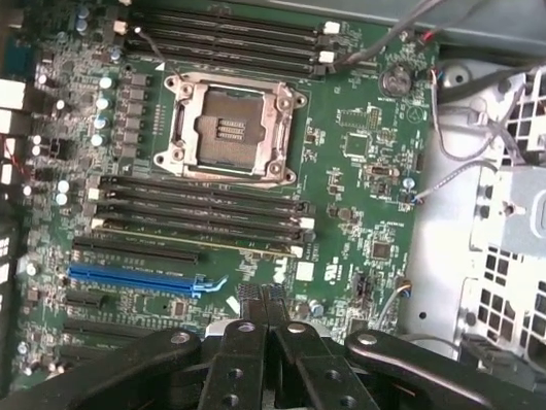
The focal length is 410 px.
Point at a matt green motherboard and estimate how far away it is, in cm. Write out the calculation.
Pixel: (206, 157)
Edge pixels: (24, 183), (413, 221)
Size in pixels = √((413 − 24)² + (221 − 183)²) = 391 px
Actual size ≈ 28.8 cm
Depth = focal length × actual size ÷ size in pixels = 410 × 28.8 ÷ 391 = 30.2 cm
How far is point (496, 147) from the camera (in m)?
0.31
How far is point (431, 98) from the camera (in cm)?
29.7
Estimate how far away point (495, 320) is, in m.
0.29
